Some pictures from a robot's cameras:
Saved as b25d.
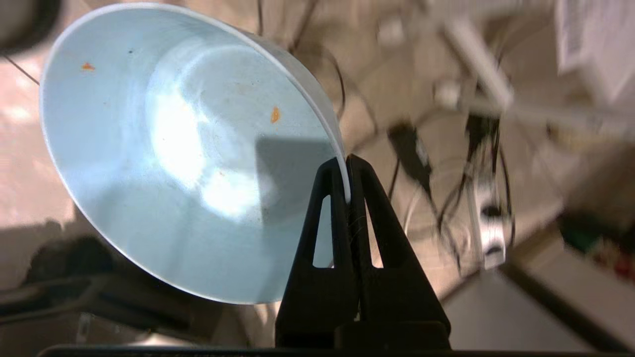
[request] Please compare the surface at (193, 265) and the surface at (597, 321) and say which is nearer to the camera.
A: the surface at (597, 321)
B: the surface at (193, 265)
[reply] B: the surface at (193, 265)
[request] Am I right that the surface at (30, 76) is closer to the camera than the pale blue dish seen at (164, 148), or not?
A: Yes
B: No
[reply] B: No
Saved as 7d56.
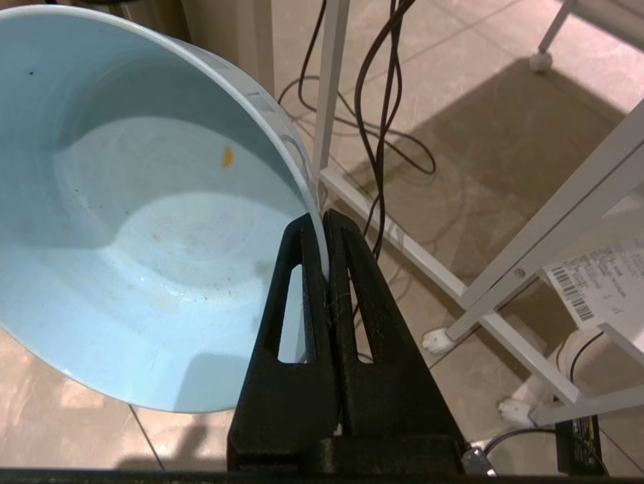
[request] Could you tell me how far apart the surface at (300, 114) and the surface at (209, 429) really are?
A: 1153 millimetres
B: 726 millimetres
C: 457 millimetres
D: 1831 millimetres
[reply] B: 726 millimetres
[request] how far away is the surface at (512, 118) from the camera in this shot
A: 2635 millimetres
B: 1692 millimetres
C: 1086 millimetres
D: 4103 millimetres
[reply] C: 1086 millimetres
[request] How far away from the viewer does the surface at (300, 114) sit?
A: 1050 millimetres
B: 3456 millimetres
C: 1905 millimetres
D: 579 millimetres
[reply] A: 1050 millimetres
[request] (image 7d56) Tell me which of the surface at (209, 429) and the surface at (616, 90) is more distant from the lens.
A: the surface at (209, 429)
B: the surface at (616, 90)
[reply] B: the surface at (616, 90)
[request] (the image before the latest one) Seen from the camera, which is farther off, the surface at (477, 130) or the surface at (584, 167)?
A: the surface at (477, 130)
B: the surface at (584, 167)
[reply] B: the surface at (584, 167)
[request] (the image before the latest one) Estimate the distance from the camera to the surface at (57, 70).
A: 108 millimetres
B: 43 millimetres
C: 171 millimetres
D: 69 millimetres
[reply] A: 108 millimetres
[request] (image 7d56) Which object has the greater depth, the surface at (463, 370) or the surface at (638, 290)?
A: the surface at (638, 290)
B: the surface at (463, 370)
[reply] B: the surface at (463, 370)
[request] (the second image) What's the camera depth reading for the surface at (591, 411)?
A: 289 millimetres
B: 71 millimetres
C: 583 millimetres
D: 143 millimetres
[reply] C: 583 millimetres
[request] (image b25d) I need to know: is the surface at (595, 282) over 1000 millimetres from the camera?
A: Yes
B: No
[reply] B: No
